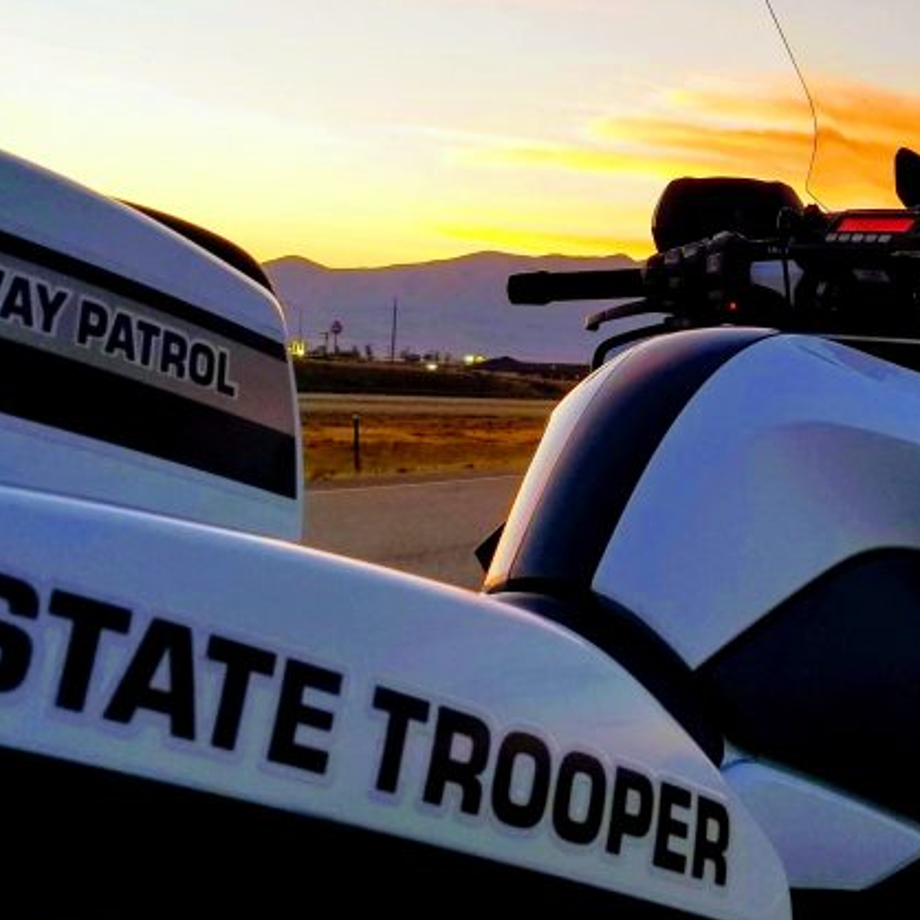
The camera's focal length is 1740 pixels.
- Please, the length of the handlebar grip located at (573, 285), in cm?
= 12
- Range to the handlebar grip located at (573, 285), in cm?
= 158
